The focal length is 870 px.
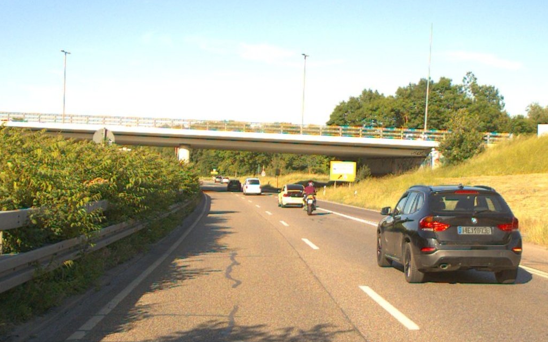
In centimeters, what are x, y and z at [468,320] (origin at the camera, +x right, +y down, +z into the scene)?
(225, 165, 1000)

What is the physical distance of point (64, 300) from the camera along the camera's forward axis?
10537 mm

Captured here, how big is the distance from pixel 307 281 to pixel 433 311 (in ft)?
11.7

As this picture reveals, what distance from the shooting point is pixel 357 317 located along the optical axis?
10174 millimetres

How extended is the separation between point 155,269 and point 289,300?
4.66m

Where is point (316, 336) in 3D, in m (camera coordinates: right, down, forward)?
(0.43, 1.61, 8.83)

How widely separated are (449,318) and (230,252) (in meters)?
9.67

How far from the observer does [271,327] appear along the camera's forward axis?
31.0 feet

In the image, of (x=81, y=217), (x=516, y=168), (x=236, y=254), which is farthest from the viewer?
(x=516, y=168)

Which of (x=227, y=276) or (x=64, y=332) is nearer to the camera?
(x=64, y=332)

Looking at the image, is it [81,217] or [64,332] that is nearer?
[64,332]

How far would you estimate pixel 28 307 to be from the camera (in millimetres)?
9165

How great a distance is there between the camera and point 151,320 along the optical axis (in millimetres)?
9840

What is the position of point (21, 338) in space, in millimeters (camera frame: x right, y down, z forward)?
(-2414, 1524, 8261)

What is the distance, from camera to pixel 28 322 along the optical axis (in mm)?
8950

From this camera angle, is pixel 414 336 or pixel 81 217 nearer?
pixel 414 336

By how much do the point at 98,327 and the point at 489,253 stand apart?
5967 millimetres

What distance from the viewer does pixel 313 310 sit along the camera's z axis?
10.5 metres

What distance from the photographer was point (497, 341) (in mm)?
8653

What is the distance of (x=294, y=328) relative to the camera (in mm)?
9273

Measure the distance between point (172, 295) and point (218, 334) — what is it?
3.32 m

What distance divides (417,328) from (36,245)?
4.52 meters

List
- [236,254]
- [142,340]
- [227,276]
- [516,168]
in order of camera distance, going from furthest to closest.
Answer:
1. [516,168]
2. [236,254]
3. [227,276]
4. [142,340]
